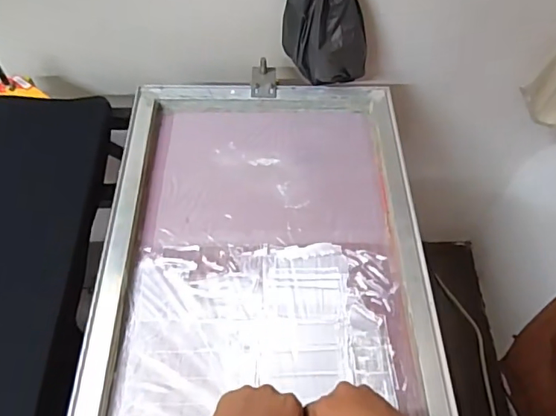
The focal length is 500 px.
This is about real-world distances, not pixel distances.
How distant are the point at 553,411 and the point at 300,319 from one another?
777mm

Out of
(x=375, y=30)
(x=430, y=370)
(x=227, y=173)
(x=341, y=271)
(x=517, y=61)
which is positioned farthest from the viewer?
(x=517, y=61)

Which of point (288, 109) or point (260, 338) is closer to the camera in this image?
point (260, 338)

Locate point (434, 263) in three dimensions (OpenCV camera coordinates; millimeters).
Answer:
(534, 190, 1683)

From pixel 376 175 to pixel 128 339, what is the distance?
1.504 ft

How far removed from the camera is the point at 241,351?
671 millimetres

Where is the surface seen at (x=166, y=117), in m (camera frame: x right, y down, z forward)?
(-0.197, -0.161, 0.885)

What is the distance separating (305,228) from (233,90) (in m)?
0.31

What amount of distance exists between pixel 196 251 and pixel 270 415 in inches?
12.74

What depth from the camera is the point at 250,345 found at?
675 mm

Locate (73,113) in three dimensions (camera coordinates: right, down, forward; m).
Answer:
(-0.359, -0.167, 0.885)

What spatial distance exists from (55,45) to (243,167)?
54.1 cm

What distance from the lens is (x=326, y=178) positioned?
0.83 metres

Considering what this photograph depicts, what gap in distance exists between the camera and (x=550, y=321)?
1122mm

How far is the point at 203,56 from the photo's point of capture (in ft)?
3.64

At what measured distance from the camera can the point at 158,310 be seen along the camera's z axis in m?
0.70

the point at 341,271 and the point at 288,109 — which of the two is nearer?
the point at 341,271

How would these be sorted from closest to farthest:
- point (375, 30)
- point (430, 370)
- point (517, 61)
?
point (430, 370)
point (375, 30)
point (517, 61)

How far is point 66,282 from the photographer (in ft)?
2.38

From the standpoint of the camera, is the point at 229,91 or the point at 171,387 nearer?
the point at 171,387

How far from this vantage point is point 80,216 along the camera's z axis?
79.0 cm

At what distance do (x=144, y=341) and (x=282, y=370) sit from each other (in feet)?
0.61

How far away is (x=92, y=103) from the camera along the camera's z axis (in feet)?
2.95
